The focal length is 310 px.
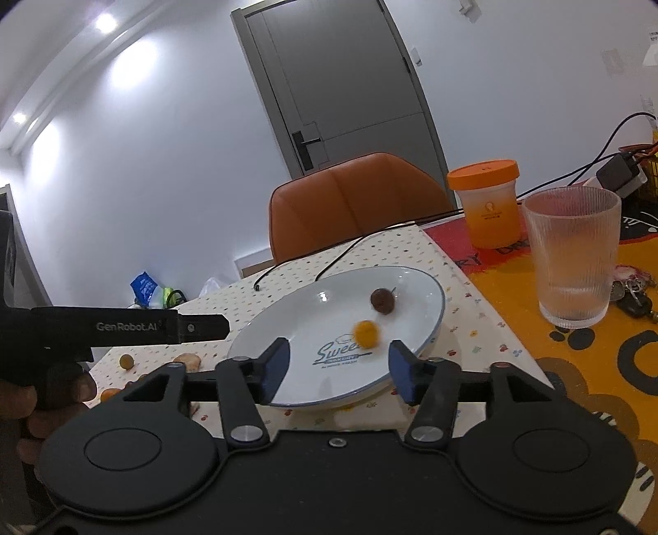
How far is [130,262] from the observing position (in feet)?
6.152

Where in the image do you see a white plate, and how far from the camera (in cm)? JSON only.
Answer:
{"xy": [428, 296], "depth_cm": 27.0}

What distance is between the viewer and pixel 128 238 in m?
1.816

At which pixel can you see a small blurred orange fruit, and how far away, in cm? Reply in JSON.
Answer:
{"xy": [367, 333], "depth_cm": 26.9}

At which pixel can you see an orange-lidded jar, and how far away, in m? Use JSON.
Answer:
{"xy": [488, 204], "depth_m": 0.355}

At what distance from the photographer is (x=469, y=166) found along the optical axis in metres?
0.407

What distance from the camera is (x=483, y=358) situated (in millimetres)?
211

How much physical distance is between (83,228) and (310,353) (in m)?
2.483

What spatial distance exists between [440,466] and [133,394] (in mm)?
78

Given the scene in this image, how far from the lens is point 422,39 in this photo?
3.812 feet

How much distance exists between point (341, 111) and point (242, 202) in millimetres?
792

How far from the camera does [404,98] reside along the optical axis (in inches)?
60.92

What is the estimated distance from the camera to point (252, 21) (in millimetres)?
1354

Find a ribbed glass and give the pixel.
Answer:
(573, 255)

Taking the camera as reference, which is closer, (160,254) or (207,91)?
(207,91)

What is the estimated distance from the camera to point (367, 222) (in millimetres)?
793

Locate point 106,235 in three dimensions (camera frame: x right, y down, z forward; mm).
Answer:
(-1720, -276, 1799)

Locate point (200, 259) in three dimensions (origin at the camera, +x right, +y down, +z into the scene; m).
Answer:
(-0.896, -0.090, 1.873)

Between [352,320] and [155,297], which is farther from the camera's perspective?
[155,297]

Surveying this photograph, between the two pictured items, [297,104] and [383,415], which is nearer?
[383,415]

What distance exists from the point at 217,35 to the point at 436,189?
1.720m

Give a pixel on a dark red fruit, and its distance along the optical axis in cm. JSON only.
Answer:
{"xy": [383, 301], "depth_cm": 30.3}
